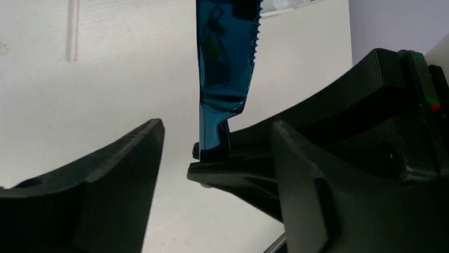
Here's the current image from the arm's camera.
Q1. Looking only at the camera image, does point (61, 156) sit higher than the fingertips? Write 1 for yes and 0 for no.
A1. 0

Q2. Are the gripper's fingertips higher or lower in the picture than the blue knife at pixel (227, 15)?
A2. lower

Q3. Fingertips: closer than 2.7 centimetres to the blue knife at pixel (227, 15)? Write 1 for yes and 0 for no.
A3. 0

